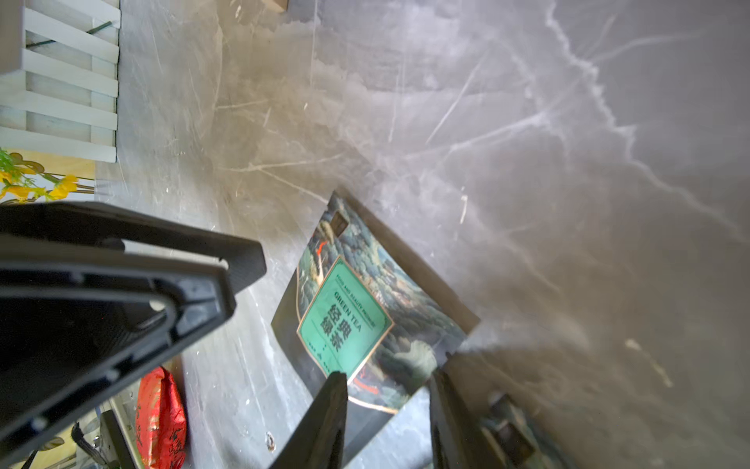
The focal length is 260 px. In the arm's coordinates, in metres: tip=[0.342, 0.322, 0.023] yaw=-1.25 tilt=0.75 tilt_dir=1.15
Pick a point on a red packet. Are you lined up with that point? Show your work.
Red packet: pixel (160, 411)
Where the gripper would land if lowered straight down: (407, 367)
Error right in the picture ≈ -0.221 m
Error up in the picture ≈ -0.085 m
Picture right, in the arm's axes = (cos(yaw), sin(yaw)) = (cos(-1.25), sin(-1.25)) = (0.315, -0.949)
Picture up, in the arm's axes = (-sin(yaw), cos(yaw)) = (0.949, 0.315)
Move = error right × picture right + error up × picture up = -0.221 × (0.315, -0.949) + (-0.085) × (0.949, 0.315) = (-0.150, 0.183) m
New position = tip + move = (0.342, 0.322) + (-0.150, 0.183) = (0.192, 0.505) m
Length of the move = √((-0.150)² + 0.183²) = 0.237 m
Lined up (within 0.02 m)? 0.237 ≥ 0.02, so no
